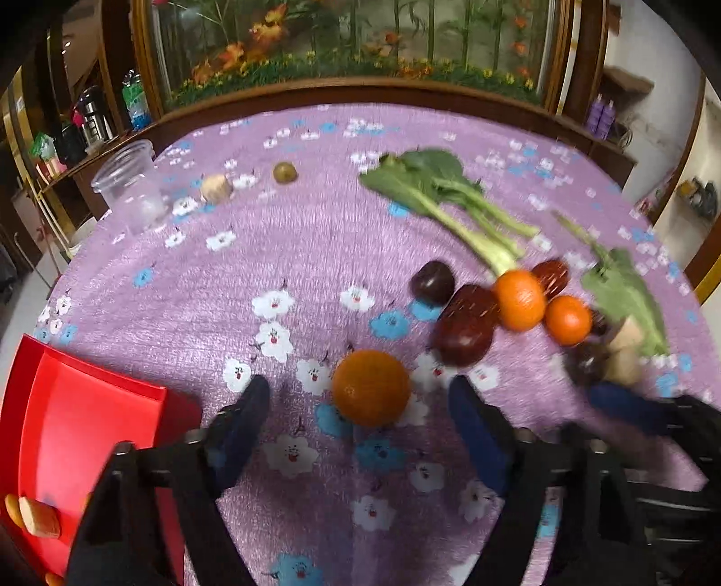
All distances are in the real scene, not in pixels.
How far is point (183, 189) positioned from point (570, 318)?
0.398m

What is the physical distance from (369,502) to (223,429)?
0.247 feet

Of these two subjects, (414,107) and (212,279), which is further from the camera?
(414,107)

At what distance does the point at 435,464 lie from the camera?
0.368 ft

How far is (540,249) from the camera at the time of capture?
203 mm

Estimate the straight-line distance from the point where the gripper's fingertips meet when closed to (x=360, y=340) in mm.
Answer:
27

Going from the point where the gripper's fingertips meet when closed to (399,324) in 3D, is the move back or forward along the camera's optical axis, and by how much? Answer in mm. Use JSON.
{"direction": "forward", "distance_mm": 28}

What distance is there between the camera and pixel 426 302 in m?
0.163

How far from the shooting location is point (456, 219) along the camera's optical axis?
216 mm

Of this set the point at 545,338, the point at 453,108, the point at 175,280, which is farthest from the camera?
the point at 453,108

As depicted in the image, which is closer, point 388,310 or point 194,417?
point 194,417

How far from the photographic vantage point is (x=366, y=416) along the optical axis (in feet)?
0.356

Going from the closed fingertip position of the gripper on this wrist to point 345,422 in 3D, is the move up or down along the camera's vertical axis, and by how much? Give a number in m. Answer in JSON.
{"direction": "down", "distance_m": 0.023}

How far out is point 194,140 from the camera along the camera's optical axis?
1.223ft

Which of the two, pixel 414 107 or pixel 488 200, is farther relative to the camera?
pixel 414 107

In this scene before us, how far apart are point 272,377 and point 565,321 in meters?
0.175

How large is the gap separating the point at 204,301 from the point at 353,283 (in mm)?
103

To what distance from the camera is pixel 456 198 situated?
231mm

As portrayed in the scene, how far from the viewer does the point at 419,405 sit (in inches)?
5.15

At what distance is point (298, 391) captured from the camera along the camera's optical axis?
13.6 centimetres

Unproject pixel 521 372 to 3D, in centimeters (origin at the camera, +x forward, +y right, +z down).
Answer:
(13.8, 9.4, 4.0)

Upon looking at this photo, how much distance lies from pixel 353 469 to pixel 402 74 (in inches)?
48.89

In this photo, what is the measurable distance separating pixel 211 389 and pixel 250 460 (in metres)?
0.046

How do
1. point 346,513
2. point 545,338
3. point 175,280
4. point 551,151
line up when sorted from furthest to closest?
point 551,151 → point 175,280 → point 545,338 → point 346,513

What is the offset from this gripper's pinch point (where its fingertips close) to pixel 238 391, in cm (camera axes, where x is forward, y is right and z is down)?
(0.4, -6.5, 1.2)

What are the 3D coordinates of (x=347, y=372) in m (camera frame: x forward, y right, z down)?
(0.115, -0.005, 0.029)

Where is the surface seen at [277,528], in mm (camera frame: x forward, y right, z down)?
(93, -38, 104)
